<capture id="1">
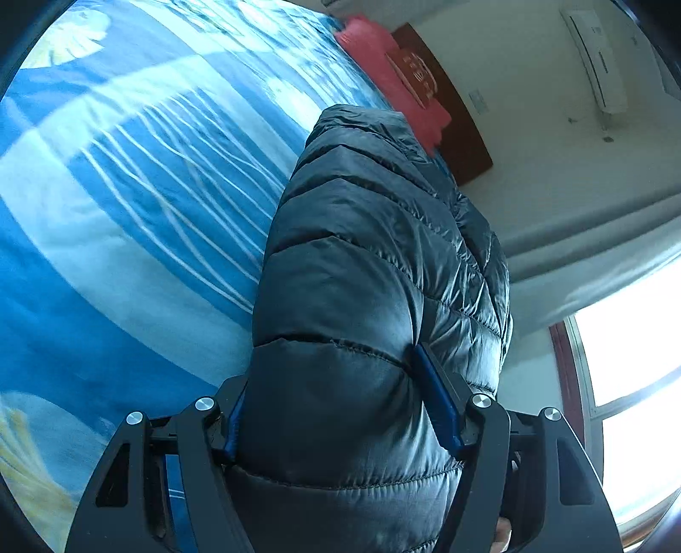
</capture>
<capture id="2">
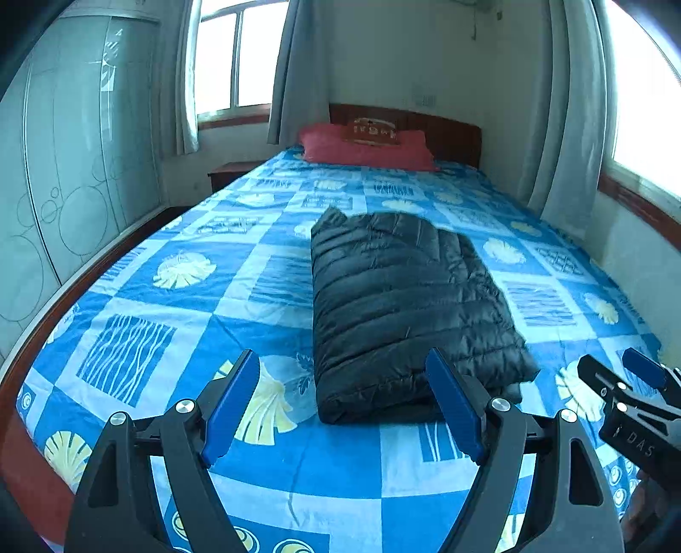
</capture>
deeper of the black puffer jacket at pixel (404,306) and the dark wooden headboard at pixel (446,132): the dark wooden headboard
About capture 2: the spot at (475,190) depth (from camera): 111.4 cm
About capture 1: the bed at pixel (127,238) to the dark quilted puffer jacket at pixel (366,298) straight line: 12.2 cm
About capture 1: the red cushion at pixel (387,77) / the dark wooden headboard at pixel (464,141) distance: 73.9 cm
